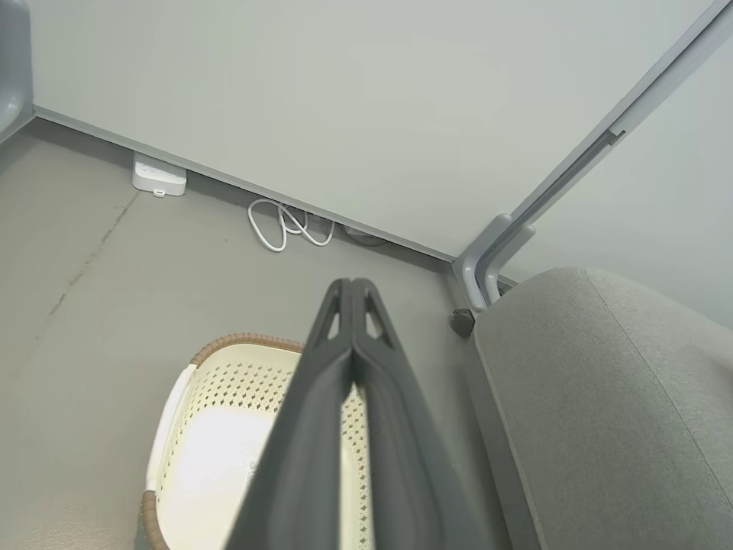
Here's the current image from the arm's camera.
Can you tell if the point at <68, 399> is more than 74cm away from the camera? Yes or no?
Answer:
no
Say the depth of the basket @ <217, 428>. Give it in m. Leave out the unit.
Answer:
0.489
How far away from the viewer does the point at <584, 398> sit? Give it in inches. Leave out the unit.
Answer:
19.1
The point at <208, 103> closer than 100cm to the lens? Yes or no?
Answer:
yes
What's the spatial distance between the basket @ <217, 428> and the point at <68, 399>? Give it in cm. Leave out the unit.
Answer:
17.9
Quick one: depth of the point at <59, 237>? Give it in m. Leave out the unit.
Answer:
0.560
